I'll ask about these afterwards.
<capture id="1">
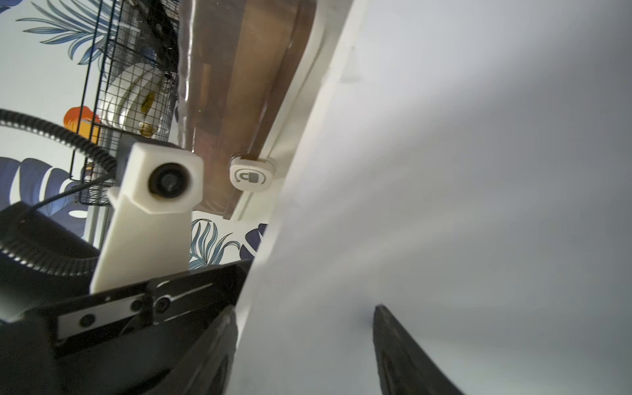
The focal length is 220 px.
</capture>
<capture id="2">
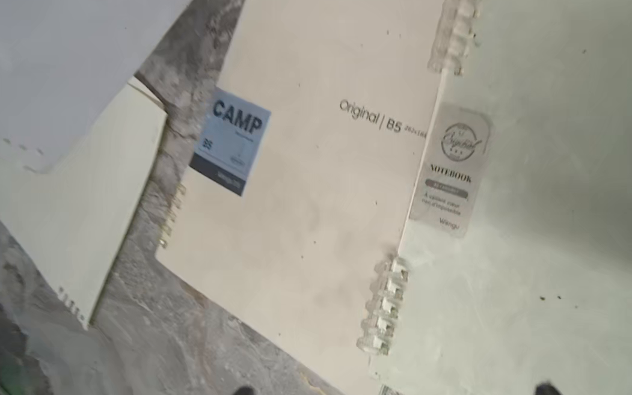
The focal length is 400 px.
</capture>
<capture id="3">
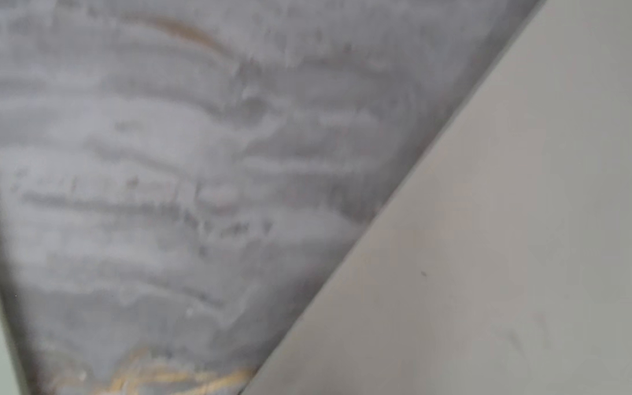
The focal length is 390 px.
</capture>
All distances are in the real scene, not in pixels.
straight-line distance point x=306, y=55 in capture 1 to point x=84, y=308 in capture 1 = 191 mm
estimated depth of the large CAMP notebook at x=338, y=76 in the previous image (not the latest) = 253 mm
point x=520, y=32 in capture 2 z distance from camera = 193 mm
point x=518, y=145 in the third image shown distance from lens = 91 mm
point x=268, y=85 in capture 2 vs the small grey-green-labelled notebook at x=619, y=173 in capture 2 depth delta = 118 mm
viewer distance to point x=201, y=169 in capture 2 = 312 mm
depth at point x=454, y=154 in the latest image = 91 mm
